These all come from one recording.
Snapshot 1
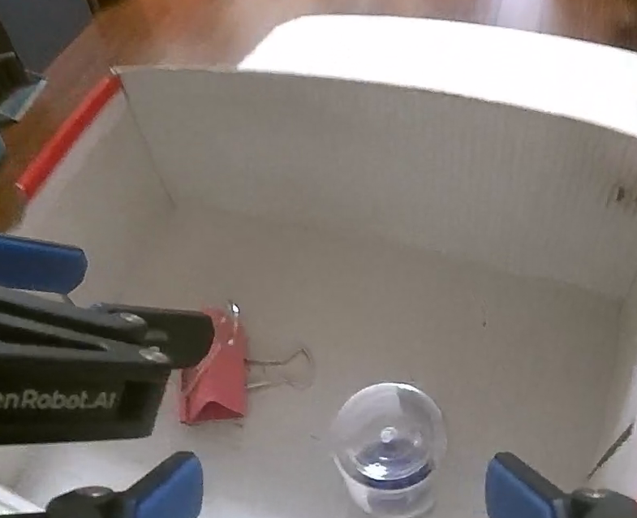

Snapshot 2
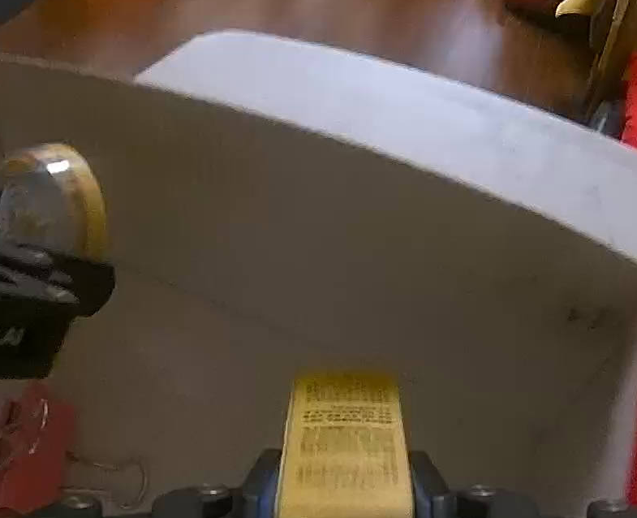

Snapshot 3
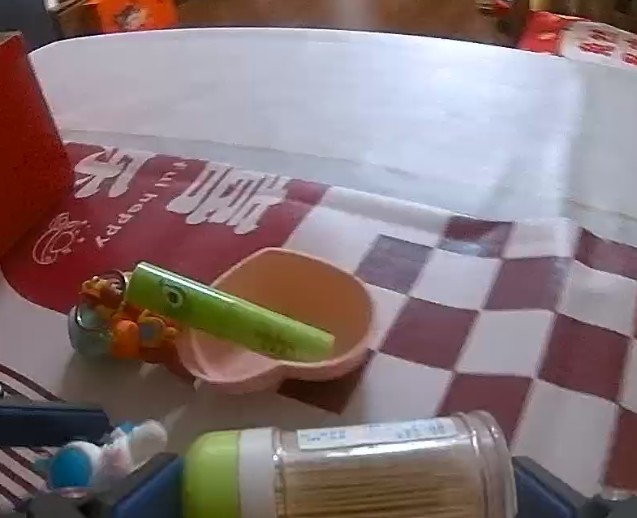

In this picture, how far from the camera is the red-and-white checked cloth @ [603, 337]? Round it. 8 in
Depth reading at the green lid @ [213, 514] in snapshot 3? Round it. 4 in
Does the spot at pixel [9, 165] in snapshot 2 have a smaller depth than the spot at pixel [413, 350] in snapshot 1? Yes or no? Yes
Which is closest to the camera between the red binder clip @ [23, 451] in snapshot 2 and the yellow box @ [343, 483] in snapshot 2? The yellow box
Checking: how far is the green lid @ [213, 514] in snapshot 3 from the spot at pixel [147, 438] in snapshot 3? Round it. 4 in
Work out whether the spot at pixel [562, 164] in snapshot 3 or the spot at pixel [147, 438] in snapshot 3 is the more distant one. The spot at pixel [562, 164] in snapshot 3
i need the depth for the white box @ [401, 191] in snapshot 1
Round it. 12 in
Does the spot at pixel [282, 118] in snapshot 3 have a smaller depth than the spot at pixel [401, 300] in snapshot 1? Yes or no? No
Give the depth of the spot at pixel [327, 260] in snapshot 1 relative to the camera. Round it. 13 in
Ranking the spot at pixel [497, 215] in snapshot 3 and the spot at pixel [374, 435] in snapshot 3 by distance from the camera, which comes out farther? The spot at pixel [497, 215] in snapshot 3
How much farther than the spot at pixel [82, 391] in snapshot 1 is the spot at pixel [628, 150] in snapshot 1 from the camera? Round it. 4 in
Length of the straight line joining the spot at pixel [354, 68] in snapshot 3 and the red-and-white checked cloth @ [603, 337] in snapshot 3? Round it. 11 in
